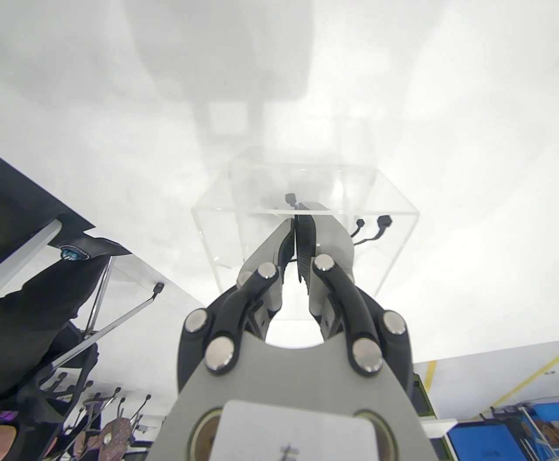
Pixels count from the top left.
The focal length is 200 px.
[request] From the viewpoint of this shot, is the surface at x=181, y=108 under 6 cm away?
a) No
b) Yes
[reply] a)
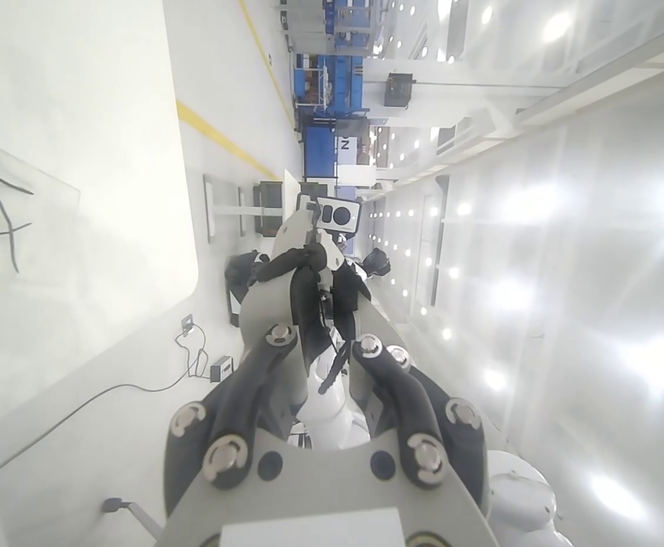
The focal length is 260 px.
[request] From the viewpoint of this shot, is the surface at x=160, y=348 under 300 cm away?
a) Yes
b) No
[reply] a)
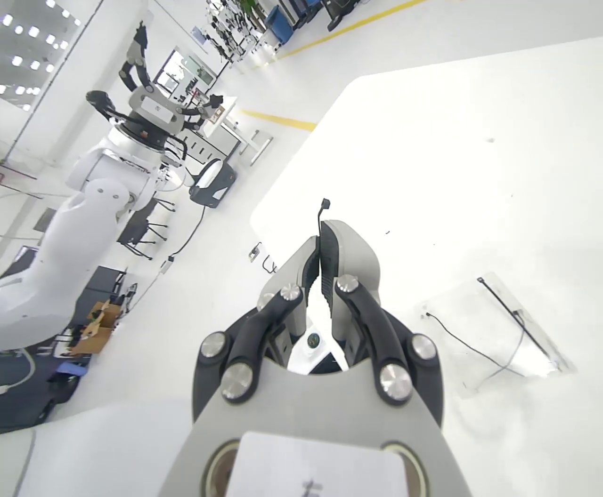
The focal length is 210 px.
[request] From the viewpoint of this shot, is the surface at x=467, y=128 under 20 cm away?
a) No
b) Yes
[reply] a)
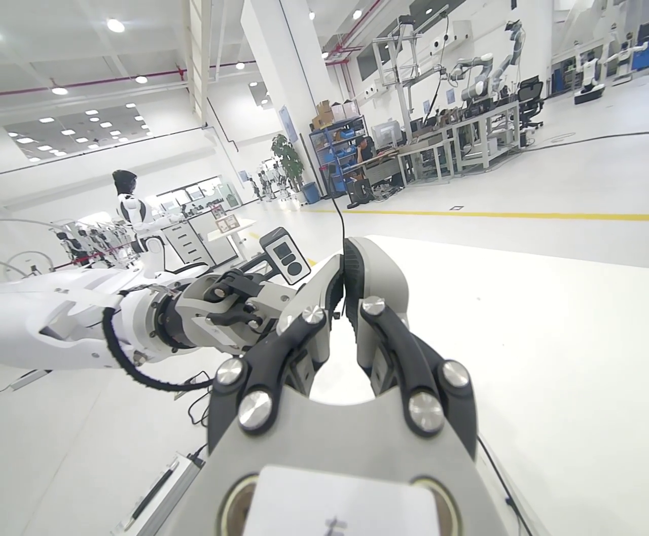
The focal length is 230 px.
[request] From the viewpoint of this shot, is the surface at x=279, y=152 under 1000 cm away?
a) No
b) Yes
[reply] b)
